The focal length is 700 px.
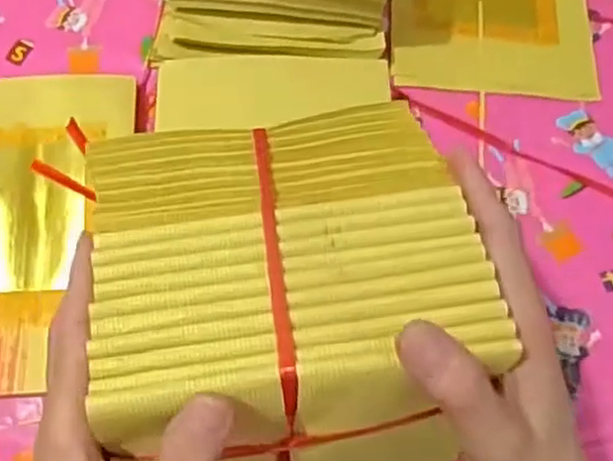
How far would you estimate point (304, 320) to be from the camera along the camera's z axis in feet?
0.910

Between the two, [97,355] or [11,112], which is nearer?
[97,355]

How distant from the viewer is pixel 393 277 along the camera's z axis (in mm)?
290

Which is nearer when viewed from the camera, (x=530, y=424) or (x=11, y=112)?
(x=530, y=424)

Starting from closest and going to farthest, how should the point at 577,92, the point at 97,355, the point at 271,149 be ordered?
the point at 97,355, the point at 271,149, the point at 577,92

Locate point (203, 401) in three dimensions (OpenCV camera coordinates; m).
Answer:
(-0.037, 0.059, 0.250)

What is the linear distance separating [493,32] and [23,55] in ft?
1.258

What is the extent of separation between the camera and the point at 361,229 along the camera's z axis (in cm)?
30.3

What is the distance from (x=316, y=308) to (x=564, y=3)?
0.442m

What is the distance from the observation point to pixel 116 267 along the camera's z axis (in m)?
0.283

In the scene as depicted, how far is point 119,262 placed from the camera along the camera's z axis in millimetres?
284

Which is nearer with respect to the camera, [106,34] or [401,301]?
[401,301]

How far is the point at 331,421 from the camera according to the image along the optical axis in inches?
11.78

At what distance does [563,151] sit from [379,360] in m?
0.343

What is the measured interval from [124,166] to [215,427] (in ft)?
0.421

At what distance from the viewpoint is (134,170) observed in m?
0.315

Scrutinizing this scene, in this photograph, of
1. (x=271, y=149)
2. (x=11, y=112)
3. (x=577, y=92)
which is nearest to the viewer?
(x=271, y=149)

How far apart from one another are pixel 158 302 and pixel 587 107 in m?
0.424

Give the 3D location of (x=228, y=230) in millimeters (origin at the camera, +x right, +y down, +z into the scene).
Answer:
(-34, 0, 297)

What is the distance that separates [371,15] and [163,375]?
33.9cm

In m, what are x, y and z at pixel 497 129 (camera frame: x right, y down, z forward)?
(0.145, -0.079, 0.553)

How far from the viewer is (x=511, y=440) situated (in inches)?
10.62

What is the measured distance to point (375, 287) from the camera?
0.288 meters
